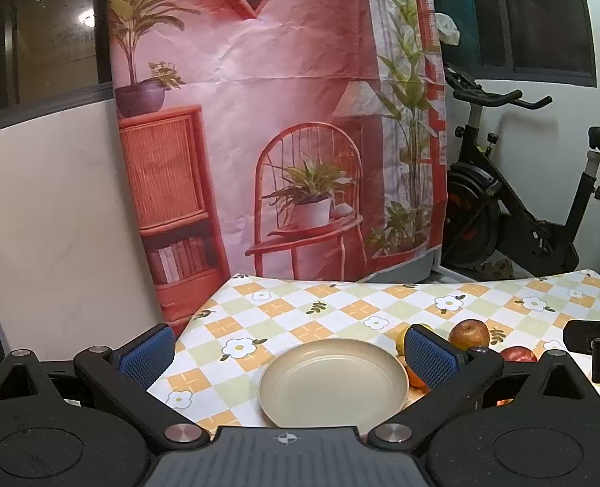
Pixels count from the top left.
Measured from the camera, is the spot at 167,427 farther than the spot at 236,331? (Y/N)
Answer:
N
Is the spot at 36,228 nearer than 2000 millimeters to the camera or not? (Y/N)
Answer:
Y
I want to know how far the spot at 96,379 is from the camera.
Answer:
74 millimeters
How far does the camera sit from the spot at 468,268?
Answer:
1607 millimeters
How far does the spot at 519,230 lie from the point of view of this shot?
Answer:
1309 millimeters
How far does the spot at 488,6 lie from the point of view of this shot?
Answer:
1433 millimeters
